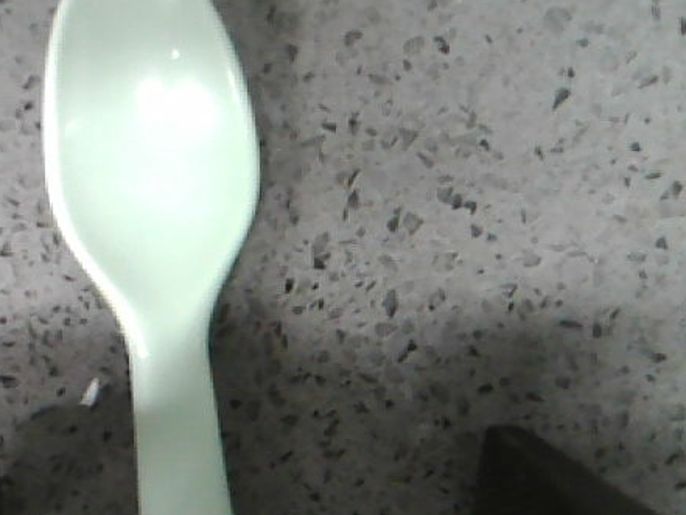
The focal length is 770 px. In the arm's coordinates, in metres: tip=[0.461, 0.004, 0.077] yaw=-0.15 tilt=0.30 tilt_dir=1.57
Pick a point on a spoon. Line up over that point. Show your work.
Spoon: pixel (150, 125)
Where the gripper would land: (236, 485)
Error right in the image ≈ -0.013 m
Error up in the image ≈ 0.056 m
Image right, in the arm's axes = (cos(yaw), sin(yaw)) = (cos(-0.15), sin(-0.15)) = (0.989, -0.149)
Image up, in the arm's axes = (-sin(yaw), cos(yaw)) = (0.149, 0.989)
Move = error right * image right + error up * image up = -0.013 * (0.989, -0.149) + 0.056 * (0.149, 0.989) = (-0.005, 0.057) m
Goal = tip + move = (0.461, 0.004) + (-0.005, 0.057) = (0.456, 0.061) m
Distance to move = sqrt((-0.005)^2 + 0.057^2) = 0.057 m
Lined up already (within 0.02 m)? 0.057 >= 0.02, so no
